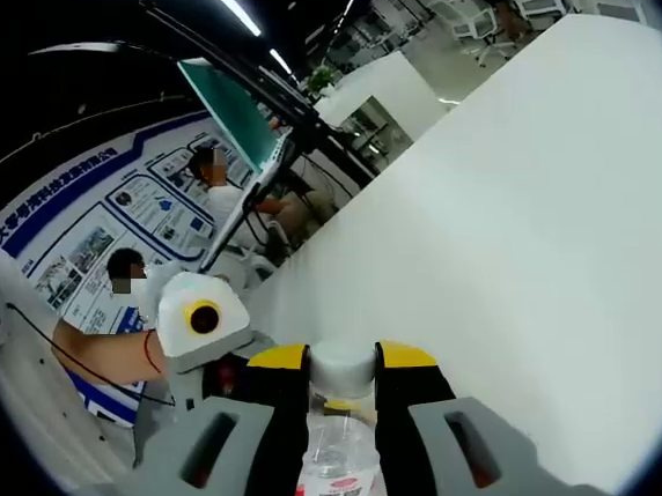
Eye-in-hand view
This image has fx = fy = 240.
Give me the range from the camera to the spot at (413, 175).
33.5 centimeters
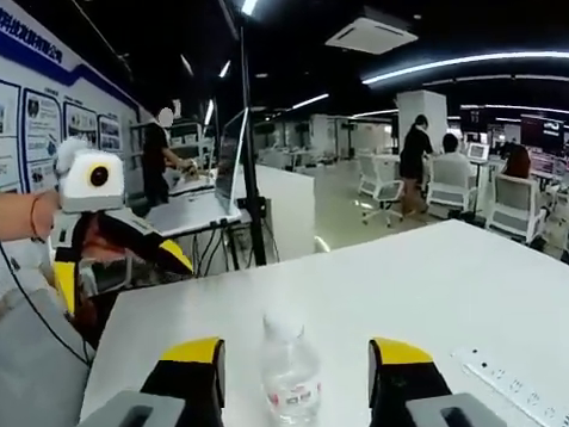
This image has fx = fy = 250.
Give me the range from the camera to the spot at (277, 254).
216.9 centimeters
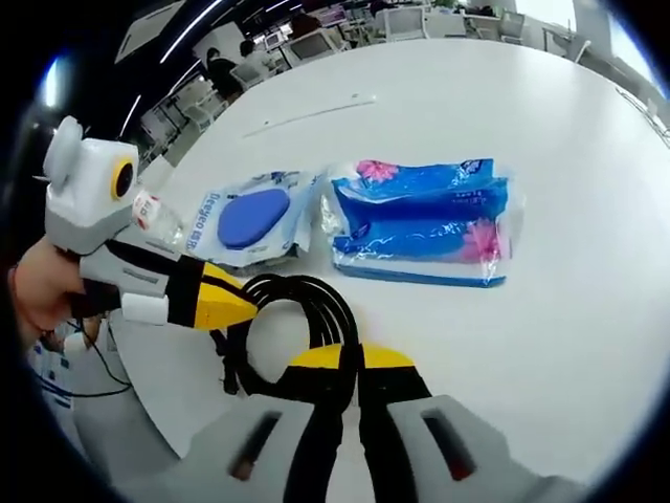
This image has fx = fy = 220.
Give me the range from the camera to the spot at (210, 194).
27.6 centimeters
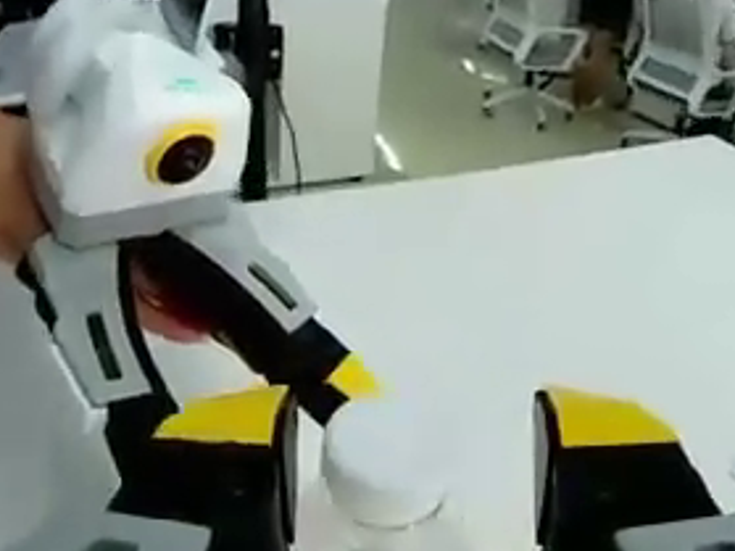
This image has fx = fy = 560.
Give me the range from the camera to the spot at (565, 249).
52.3 centimeters
